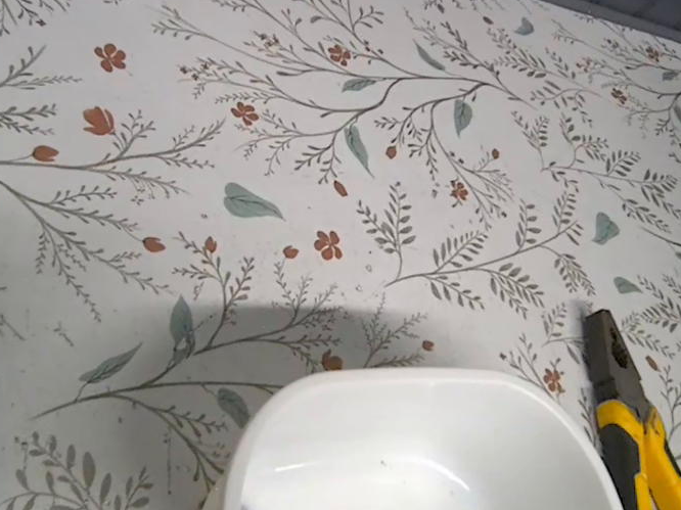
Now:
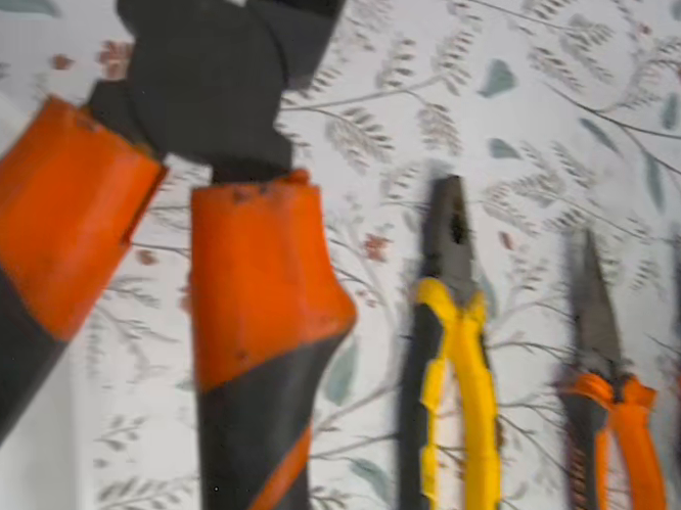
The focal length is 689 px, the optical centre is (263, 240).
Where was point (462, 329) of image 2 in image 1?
[650, 443]
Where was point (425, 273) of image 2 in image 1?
[603, 398]
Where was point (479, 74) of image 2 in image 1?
[589, 225]
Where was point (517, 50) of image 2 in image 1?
[612, 203]
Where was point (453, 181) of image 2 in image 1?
[603, 314]
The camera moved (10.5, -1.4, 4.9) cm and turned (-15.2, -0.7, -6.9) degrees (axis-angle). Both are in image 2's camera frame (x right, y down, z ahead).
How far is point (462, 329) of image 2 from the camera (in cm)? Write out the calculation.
In image 1: (650, 443)
Lens distortion: small, but non-square pixels can throw off triangulation
Estimated depth ~ 32.3 cm
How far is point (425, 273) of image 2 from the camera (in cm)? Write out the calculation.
In image 1: (603, 398)
Lens distortion: small, but non-square pixels can throw off triangulation
Estimated depth ~ 33.4 cm
